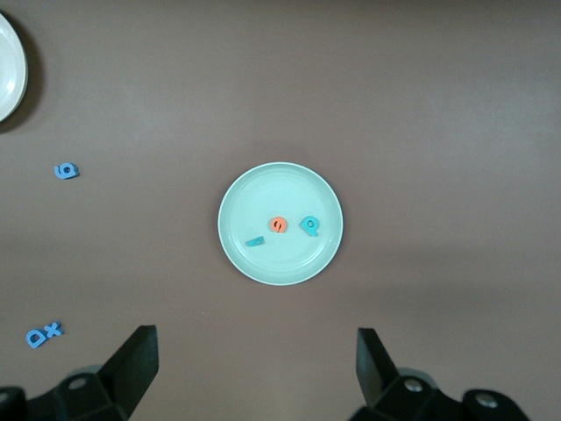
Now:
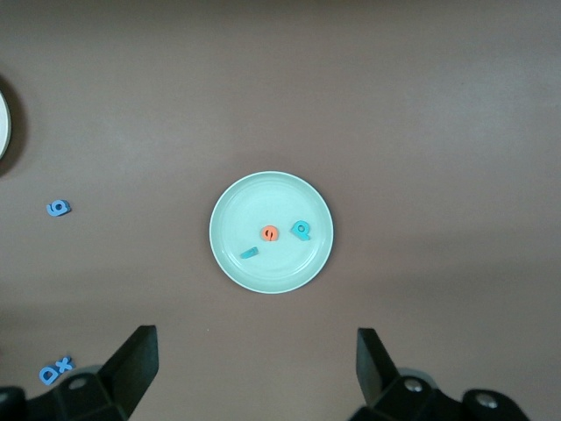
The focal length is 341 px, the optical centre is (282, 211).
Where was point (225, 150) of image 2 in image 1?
[245, 135]
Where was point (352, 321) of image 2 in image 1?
[350, 321]
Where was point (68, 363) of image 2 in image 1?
[57, 329]
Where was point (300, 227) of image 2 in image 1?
[309, 222]
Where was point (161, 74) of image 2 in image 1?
[190, 49]
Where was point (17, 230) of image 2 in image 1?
[20, 188]
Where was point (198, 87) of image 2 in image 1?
[226, 67]
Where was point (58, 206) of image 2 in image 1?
[66, 169]
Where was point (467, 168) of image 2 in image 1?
[482, 186]
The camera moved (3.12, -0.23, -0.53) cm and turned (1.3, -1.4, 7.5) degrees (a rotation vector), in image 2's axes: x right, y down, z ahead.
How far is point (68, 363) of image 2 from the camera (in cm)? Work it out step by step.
Same point in image 1: (57, 329)
Lens distortion: small
With the camera's turn undone = (57, 329) rotated by (-1.3, 1.4, -7.5) degrees = (84, 364)
Parallax in x = 84 − 68 = 16 px
Pixels from centre = 84 − 282 = -198 px
Depth = (focal length × move right − pixels from centre × move ahead) ÷ parallax = (341 × 3.12 − (-198) × (-0.53)) ÷ 16 = (1063.92 − 104.94) ÷ 16 = 958.98 ÷ 16 = 59.9 cm
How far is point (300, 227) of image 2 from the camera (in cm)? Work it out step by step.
Same point in image 1: (309, 222)
Lens distortion: small
With the camera's turn undone = (309, 222) rotated by (-1.3, 1.4, -7.5) degrees = (319, 226)
Parallax in x = 319 − 300 = 19 px
Pixels from centre = 319 − 282 = 37 px
Depth = (focal length × move right − pixels from centre × move ahead) ÷ parallax = (341 × 3.12 − 37 × (-0.53)) ÷ 19 = (1063.92 − (-19.61)) ÷ 19 = 1083.53 ÷ 19 = 57.0 cm
